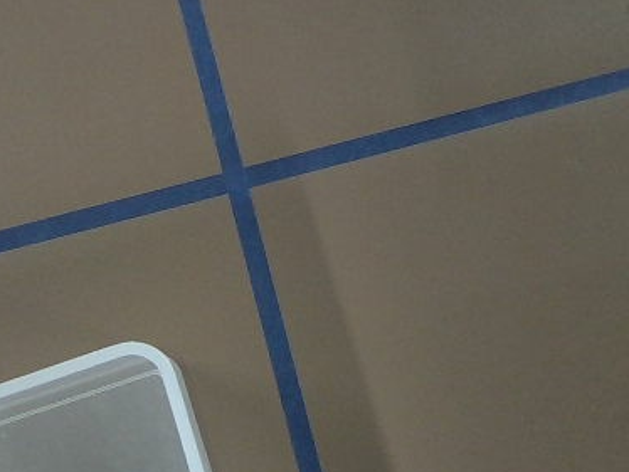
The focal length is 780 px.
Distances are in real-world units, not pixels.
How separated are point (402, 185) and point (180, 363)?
0.431 feet

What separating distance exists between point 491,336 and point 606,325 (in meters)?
0.054

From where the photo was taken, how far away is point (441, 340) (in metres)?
0.363

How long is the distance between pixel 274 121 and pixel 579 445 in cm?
20.5

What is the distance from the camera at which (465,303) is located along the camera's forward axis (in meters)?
0.366

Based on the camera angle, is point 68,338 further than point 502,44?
No

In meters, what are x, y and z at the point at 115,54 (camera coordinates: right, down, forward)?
(-0.093, -0.085, 0.361)

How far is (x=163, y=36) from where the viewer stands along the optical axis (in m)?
0.364

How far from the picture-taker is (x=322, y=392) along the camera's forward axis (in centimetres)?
35.7

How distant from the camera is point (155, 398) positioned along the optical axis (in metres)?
0.350

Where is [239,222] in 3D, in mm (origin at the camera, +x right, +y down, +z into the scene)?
(-35, -6, 360)

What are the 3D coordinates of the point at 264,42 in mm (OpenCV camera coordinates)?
(-23, -91, 368)

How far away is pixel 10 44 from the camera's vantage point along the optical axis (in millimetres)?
358

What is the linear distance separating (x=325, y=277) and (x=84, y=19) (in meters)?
0.165

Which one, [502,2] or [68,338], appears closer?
[68,338]

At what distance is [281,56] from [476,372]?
173 mm

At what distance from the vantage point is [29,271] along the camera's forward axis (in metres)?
0.350

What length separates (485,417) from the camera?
362 mm

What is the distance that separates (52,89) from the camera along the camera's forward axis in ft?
1.174
